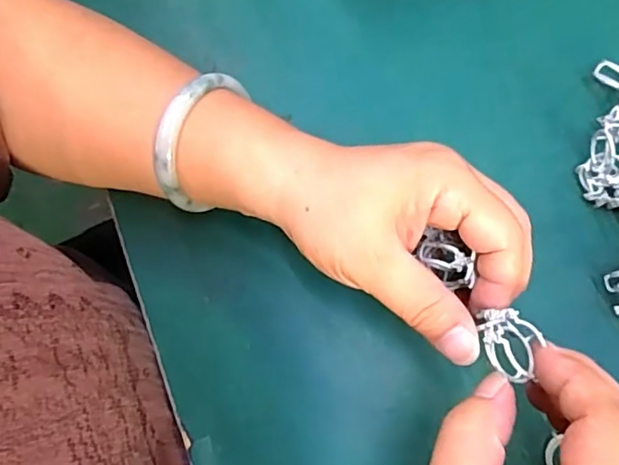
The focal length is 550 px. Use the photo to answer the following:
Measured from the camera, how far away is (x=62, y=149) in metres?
0.267

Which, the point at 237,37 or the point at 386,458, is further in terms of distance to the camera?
the point at 237,37

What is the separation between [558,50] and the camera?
327mm

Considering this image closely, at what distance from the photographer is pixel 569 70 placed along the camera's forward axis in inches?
12.68

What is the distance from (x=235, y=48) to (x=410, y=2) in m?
0.112

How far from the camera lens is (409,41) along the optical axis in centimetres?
33.6

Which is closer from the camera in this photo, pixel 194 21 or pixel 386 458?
pixel 386 458

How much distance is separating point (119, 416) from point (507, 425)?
0.483 ft

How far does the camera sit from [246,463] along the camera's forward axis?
10.88 inches

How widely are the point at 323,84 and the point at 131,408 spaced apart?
20.5 centimetres

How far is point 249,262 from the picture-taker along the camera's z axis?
29.9 cm

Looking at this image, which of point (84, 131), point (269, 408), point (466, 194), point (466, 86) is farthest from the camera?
point (466, 86)

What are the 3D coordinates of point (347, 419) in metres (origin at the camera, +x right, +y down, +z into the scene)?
(0.019, 0.093, 0.280)

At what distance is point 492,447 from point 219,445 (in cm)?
14.0

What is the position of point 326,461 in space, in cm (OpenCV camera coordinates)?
(0.9, 11.2, 27.6)

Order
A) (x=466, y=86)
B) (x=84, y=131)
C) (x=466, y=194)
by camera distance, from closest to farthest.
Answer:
(x=466, y=194)
(x=84, y=131)
(x=466, y=86)

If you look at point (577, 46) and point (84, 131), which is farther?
point (577, 46)

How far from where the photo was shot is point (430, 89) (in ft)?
1.072

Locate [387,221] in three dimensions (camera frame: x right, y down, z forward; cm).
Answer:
(3.1, -0.4, 21.7)

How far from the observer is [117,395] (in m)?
0.227

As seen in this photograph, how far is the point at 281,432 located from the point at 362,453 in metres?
0.041

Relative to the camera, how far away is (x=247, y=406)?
11.18 inches

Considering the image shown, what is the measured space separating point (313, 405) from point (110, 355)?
10.5 centimetres
